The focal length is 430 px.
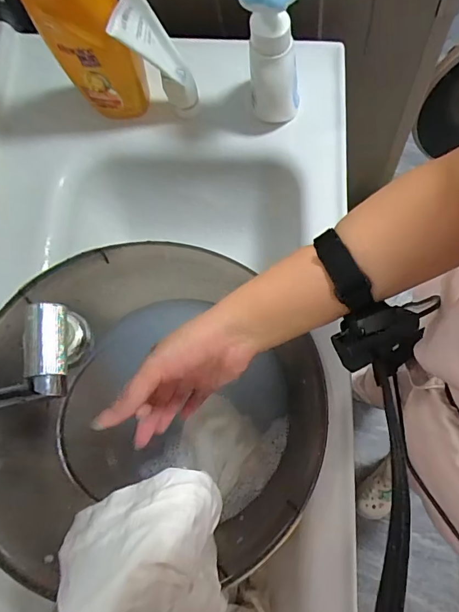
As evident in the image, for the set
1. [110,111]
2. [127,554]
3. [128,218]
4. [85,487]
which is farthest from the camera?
[128,218]

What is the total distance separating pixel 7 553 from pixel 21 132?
1.658ft

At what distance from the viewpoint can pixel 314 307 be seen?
331 mm

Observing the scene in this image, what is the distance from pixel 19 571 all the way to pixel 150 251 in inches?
13.24

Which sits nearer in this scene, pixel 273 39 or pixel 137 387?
pixel 137 387

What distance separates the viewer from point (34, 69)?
0.666m

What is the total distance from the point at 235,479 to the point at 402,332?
31.0 centimetres

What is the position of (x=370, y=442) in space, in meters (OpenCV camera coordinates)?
(0.444, 0.429, 1.248)

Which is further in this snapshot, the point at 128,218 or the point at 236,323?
the point at 128,218

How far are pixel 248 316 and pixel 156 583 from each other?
7.31 inches

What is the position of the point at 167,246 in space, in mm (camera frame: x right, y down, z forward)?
(-65, -68, 532)

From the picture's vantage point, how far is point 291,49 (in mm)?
501

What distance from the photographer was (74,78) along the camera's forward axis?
0.571 m

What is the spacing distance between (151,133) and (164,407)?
1.246 ft

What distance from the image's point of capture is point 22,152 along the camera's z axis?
0.629 metres

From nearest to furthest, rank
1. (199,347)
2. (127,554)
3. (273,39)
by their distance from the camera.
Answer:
(127,554) → (199,347) → (273,39)

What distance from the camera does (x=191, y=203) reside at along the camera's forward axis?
67.4 cm

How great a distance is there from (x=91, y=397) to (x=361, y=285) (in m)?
0.419

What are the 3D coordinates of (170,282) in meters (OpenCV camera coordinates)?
(-0.067, -0.028, 0.575)

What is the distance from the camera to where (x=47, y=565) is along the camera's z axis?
42.3 cm

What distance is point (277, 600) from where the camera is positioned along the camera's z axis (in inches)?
19.95

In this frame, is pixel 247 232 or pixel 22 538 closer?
pixel 22 538

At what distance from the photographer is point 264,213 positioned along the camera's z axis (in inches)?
26.56
